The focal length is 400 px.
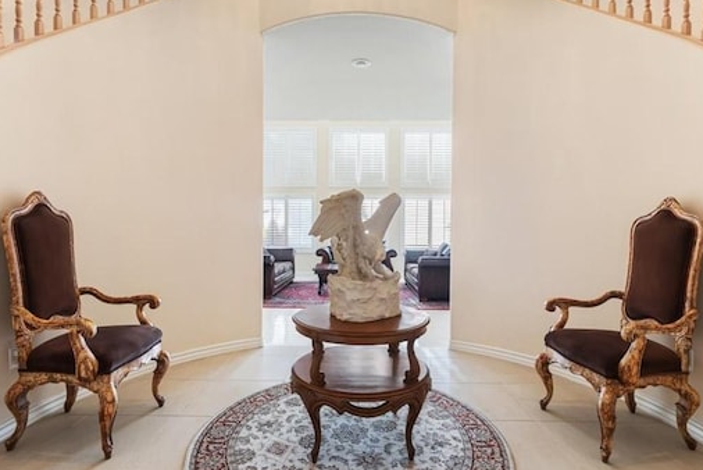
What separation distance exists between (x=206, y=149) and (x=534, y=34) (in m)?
2.82

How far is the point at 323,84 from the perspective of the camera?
221 inches

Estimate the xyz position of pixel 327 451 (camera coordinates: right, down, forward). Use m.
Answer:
(-0.13, 1.12, 2.06)

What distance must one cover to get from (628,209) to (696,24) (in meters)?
1.11

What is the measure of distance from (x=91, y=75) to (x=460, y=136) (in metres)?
2.90

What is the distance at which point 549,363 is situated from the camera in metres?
2.50

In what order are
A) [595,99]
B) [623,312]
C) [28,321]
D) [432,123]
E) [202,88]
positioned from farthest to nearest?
[432,123], [202,88], [595,99], [623,312], [28,321]

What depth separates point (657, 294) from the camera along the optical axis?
222cm

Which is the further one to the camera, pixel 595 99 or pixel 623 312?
pixel 595 99

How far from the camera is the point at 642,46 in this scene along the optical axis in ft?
8.38

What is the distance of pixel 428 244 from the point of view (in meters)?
8.52

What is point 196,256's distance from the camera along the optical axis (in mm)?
3414

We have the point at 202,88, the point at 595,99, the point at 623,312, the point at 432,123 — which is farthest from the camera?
the point at 432,123

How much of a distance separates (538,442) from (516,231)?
1.71 meters

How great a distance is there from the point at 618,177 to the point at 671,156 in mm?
340

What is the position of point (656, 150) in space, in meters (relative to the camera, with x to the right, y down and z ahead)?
(1.86, -0.51, 2.48)

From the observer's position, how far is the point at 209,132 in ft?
11.3

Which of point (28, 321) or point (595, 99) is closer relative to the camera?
point (28, 321)

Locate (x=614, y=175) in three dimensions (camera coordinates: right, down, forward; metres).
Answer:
(1.77, -0.39, 2.73)

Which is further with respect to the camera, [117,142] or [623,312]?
[117,142]

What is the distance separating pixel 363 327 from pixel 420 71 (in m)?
3.97

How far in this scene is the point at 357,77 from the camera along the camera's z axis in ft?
17.6

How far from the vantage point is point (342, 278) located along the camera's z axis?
2238 mm
